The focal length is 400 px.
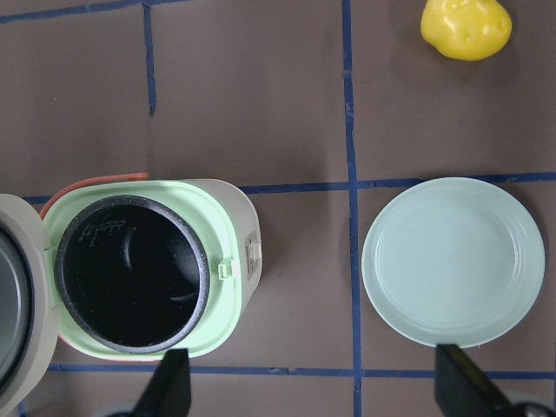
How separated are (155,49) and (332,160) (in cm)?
26.0

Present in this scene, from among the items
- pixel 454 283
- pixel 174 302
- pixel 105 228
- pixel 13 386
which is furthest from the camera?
pixel 454 283

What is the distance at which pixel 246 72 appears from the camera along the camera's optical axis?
0.488 m

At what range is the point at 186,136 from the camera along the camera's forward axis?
50.6 centimetres

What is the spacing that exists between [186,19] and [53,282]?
337 mm

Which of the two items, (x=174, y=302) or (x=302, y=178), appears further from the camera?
(x=302, y=178)

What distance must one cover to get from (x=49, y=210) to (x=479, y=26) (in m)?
0.460

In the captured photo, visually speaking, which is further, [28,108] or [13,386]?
[28,108]

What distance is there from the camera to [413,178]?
1.561ft

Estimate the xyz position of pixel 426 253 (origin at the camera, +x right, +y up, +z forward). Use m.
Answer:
(0.169, -0.056, 0.475)

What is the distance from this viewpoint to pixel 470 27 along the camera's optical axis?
410 mm

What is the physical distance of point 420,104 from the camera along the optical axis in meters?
0.466

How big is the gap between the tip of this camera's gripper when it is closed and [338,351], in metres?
0.377

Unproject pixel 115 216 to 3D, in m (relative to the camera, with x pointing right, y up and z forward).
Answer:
(-0.167, -0.011, 0.402)

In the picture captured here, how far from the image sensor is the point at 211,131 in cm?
50.1

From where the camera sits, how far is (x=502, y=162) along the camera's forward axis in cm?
46.1

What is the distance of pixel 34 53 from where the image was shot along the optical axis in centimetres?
52.1

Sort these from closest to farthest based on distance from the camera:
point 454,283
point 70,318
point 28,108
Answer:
point 70,318 < point 454,283 < point 28,108

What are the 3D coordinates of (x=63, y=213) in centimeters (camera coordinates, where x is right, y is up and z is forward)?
(-20.2, -0.7, 36.9)

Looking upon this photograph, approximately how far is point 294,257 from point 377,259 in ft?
0.334

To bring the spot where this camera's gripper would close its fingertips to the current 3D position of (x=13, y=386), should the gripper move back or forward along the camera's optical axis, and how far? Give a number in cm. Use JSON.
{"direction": "forward", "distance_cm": 16.0}

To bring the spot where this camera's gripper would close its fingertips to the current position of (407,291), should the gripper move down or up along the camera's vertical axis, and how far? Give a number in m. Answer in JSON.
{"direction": "down", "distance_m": 0.042}

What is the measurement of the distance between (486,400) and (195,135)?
45.0 cm

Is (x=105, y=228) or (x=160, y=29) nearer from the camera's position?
(x=105, y=228)

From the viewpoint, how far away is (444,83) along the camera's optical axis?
0.460 m

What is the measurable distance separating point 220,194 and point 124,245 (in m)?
0.144

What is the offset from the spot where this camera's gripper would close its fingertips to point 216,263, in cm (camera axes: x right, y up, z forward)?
(-6.7, 1.1, 17.9)
